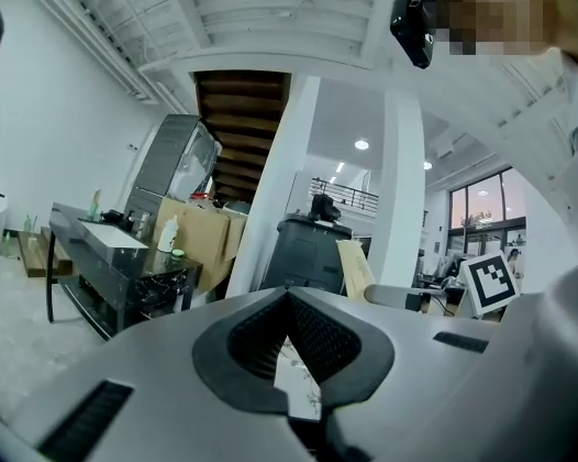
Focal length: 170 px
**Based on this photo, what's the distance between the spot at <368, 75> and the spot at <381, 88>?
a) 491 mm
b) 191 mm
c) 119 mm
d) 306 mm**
b)

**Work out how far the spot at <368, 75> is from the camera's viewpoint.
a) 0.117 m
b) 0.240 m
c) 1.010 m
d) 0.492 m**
c)

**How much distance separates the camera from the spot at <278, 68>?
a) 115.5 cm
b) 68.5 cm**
a)

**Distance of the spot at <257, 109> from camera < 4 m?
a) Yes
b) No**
a)

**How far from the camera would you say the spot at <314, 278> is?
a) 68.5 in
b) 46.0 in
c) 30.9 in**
b)

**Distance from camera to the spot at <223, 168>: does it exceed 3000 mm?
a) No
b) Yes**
a)

